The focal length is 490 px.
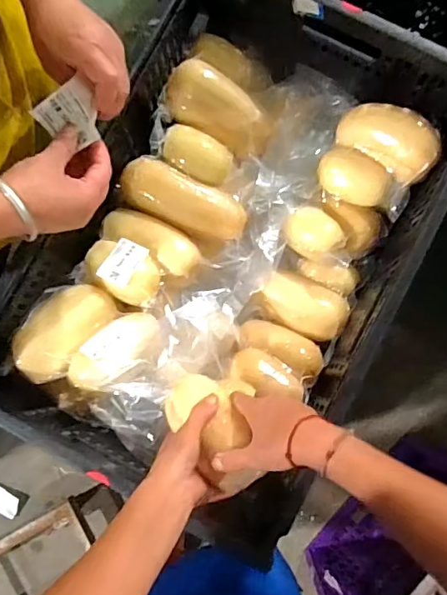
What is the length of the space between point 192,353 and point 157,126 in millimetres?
287

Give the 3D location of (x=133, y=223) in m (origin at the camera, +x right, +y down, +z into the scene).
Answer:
(-0.114, -0.094, 0.635)

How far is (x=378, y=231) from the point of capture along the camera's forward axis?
689mm

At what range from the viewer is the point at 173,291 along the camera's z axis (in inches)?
24.95

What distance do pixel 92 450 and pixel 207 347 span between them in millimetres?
180

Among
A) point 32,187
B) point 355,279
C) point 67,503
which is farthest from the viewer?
point 67,503

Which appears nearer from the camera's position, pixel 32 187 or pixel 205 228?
pixel 32 187

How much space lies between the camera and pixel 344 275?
68.7 centimetres

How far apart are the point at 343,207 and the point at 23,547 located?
3.786 ft

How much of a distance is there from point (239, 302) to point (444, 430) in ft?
2.809

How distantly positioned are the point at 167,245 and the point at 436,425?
3.150 feet

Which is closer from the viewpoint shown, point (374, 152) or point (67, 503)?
point (374, 152)

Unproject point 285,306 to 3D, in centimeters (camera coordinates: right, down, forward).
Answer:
(8.7, 1.3, 67.7)

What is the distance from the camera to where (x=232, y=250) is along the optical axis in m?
0.664

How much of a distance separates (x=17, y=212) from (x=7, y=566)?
114.0 cm

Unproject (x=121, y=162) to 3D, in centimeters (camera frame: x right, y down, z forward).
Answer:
(-13.2, -17.5, 64.6)

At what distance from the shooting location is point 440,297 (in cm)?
141.2

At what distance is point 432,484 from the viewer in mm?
363

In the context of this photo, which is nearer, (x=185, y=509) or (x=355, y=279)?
(x=185, y=509)

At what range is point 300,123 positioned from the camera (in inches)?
27.28

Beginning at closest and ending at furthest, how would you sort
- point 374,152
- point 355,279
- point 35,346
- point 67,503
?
point 35,346
point 374,152
point 355,279
point 67,503

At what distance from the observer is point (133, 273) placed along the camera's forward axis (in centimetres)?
60.8

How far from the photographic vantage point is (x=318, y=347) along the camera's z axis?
0.669 m
